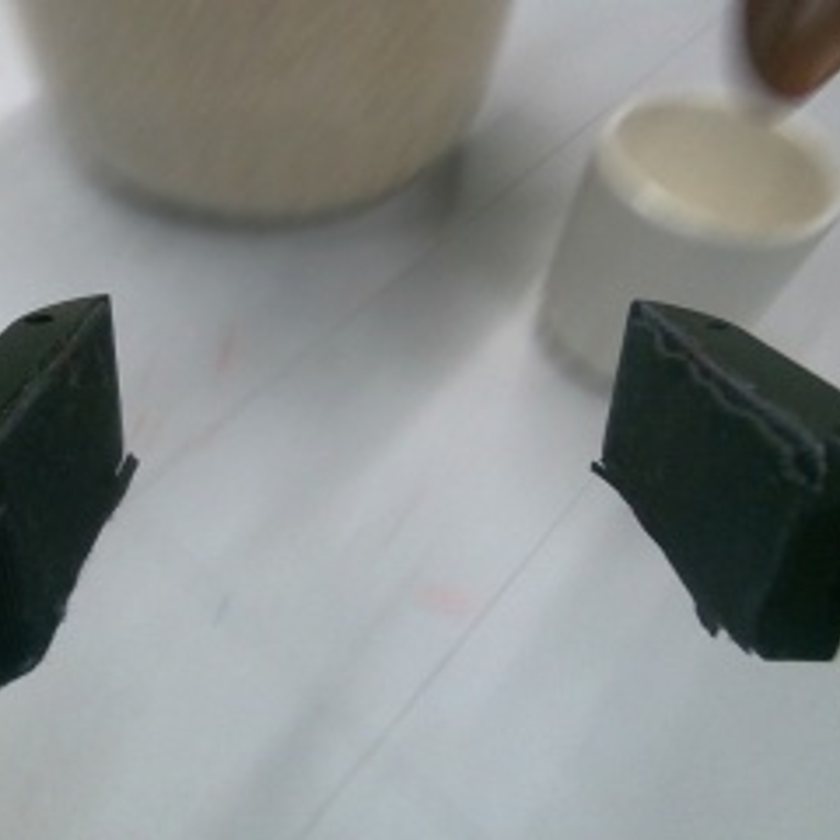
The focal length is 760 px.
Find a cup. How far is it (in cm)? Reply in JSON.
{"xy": [698, 236], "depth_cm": 18.4}
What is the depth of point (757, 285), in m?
0.193
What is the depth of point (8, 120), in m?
0.307
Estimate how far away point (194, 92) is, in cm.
21.8
